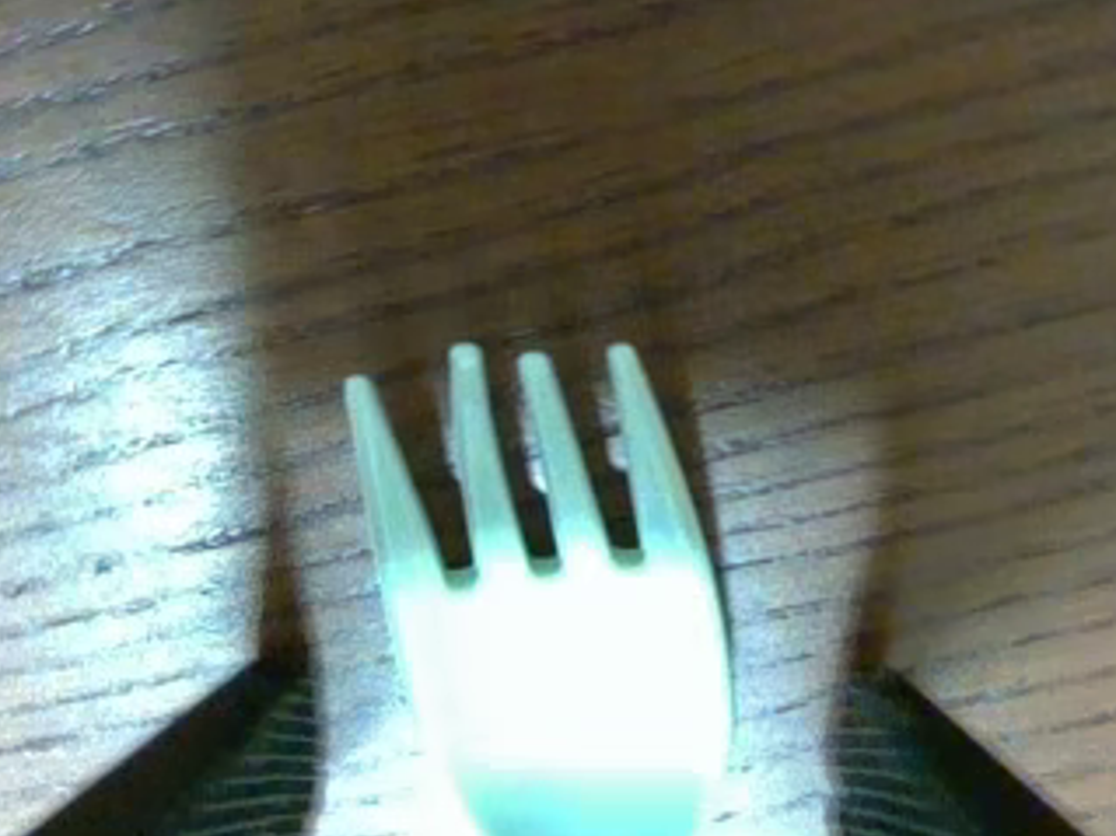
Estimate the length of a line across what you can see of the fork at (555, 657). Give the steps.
Physical size: about 2.6 cm
Edges: (411, 694), (723, 616)
Size in pixels = sqrt((723 - 411)^2 + (694 - 616)^2) = 322 px
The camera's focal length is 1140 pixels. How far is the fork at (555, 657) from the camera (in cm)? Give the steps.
Distance from the camera = focal length * physical size / size in pixels = 1140 * 2.6 / 322 = 9.2 cm
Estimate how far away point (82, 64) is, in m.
0.07
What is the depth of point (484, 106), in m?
0.07
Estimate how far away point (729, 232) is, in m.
0.08
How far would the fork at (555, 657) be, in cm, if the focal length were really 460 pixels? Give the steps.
Distance from the camera = focal length * physical size / size in pixels = 460 * 2.6 / 322 = 3.7 cm
